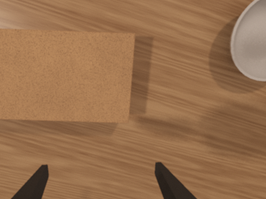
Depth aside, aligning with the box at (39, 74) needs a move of 2.7in to the left and 2.3in up.
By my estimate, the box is 9.2in from the camera.
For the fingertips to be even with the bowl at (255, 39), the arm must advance 5.4in.
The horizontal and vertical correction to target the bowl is 7.7in to the right and 3.8in up.
